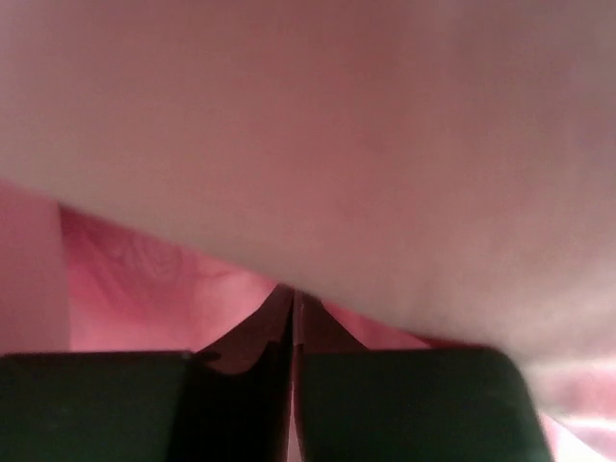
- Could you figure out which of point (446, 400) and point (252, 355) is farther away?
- Point (252, 355).
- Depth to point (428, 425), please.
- 3.0 cm.
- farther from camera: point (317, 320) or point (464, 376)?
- Point (317, 320).
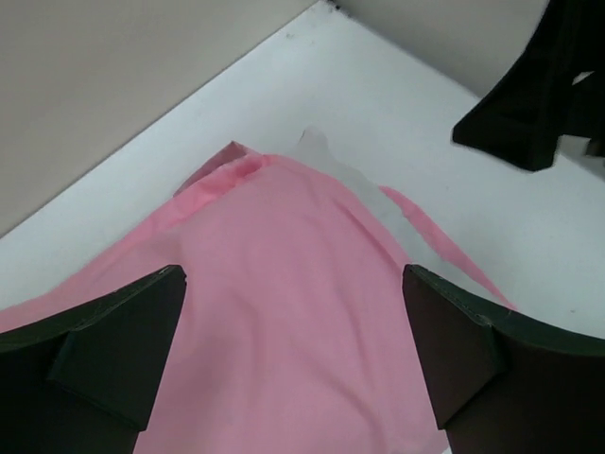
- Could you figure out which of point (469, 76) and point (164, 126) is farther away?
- Point (469, 76).
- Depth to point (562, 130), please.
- 21.1 cm.
